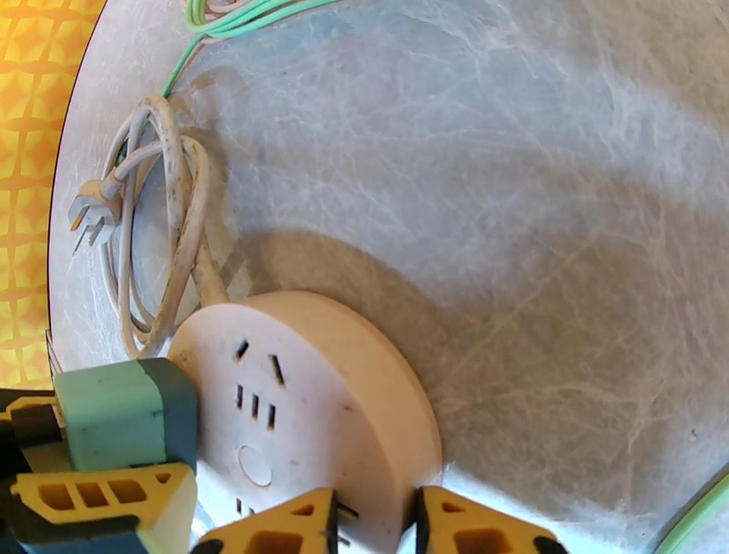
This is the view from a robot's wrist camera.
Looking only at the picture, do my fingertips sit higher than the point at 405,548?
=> Yep.
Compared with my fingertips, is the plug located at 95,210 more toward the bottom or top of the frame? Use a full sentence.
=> The plug located at 95,210 is closer to the top edge than the fingertips.
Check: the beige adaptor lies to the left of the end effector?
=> yep
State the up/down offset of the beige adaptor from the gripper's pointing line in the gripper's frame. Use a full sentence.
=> Measured in the wrist cam image, the beige adaptor's vertical distance from the end effector's aim line is 22 mm up.
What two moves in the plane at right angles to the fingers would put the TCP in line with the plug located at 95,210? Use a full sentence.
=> To aim the arm at the plug located at 95,210, jog it 152 mm to the left and 54 mm up.
